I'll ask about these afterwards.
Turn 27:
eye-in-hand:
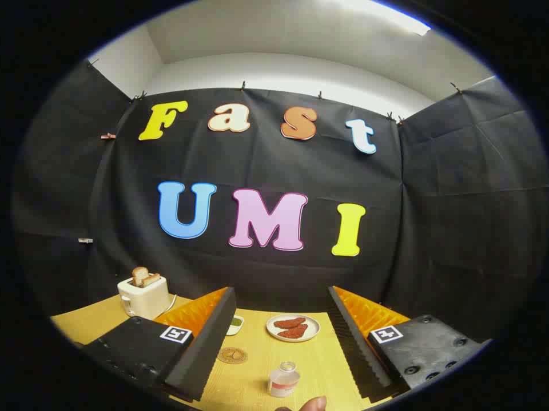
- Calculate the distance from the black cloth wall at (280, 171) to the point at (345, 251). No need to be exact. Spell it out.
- Fifty-five centimetres
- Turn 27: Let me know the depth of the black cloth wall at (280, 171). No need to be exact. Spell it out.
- Ninety centimetres
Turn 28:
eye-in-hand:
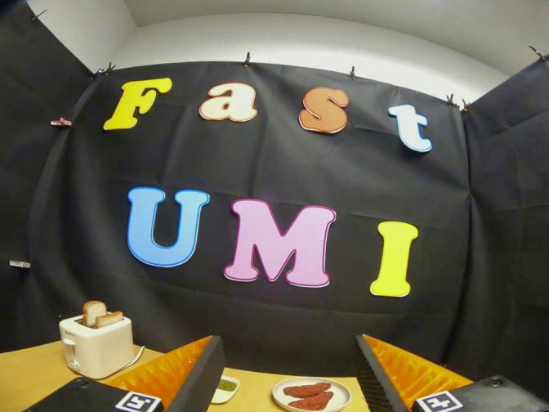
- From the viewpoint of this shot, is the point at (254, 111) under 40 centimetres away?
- No
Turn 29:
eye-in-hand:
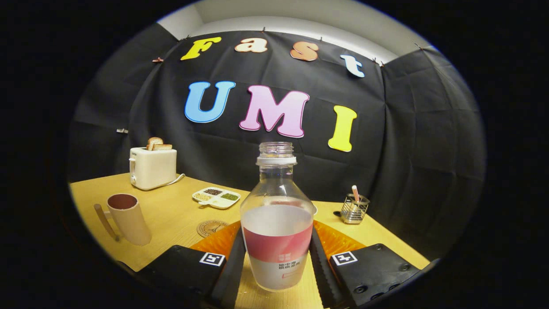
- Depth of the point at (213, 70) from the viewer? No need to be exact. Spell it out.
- Seventy-four centimetres
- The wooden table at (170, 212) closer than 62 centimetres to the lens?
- Yes
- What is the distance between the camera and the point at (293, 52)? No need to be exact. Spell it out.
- Seventy-six centimetres
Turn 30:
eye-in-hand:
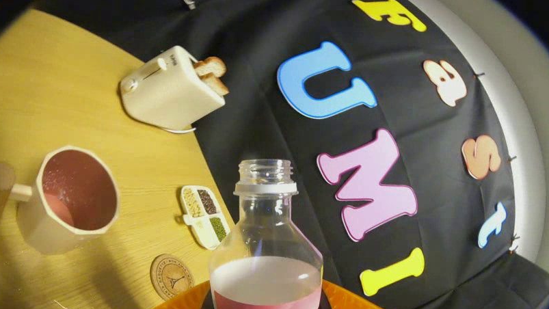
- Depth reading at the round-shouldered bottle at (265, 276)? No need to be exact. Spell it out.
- Nine centimetres
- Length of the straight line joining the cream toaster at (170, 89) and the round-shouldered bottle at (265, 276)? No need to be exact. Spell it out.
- Forty-one centimetres
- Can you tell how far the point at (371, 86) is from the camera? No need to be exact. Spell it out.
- Seventy-four centimetres
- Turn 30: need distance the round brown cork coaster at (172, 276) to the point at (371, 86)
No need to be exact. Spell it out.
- Eighty-five centimetres
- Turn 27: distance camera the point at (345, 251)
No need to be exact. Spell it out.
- Eighty-five centimetres
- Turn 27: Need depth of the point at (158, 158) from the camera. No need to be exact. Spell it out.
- Eighty-eight centimetres
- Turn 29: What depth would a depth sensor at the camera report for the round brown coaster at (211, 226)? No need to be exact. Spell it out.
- Twenty-six centimetres
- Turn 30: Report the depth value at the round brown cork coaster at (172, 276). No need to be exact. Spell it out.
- Twenty-four centimetres
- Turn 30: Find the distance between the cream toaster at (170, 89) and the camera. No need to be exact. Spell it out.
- Thirty-eight centimetres
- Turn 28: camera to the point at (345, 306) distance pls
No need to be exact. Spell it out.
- Eighty centimetres
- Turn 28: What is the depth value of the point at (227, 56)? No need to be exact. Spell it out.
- One hundred twenty centimetres
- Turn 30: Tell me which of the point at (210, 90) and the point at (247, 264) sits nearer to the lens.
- The point at (247, 264)
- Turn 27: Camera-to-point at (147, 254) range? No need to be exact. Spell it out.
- Eighty-one centimetres
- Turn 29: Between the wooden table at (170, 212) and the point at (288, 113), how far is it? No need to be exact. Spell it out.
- Seventy-two centimetres
